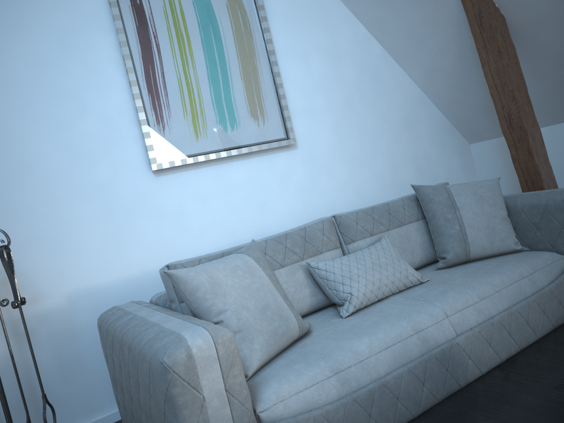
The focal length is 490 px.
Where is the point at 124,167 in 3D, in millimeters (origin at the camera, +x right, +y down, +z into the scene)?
(-850, -237, 2641)

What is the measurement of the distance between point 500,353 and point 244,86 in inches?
79.8

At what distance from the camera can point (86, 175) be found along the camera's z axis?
2539 millimetres

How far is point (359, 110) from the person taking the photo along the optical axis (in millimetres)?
3512

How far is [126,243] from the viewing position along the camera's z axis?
2.62 metres

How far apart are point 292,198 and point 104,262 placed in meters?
1.22

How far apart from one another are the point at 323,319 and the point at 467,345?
2.04 feet

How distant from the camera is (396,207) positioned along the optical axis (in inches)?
110

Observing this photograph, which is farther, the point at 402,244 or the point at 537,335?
the point at 402,244

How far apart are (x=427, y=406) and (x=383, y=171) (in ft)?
6.56

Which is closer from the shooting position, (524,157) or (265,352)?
(265,352)

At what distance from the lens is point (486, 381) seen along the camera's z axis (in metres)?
2.01

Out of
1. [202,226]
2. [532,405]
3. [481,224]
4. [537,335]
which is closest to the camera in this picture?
[532,405]

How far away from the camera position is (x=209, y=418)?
4.71ft

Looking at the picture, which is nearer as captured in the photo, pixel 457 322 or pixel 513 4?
pixel 457 322

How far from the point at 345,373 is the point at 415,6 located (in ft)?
8.25

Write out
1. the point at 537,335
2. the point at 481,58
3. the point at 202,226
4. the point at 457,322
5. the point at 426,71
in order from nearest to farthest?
the point at 457,322 < the point at 537,335 < the point at 202,226 < the point at 481,58 < the point at 426,71

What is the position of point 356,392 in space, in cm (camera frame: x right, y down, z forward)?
(26, 64, 173)

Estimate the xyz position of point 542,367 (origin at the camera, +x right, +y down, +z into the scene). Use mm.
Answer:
(1078, 645, 2018)

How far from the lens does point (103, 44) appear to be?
2634 millimetres

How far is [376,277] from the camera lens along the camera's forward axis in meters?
2.30

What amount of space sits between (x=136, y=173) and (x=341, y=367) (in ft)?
5.11

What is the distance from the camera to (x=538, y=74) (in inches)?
126
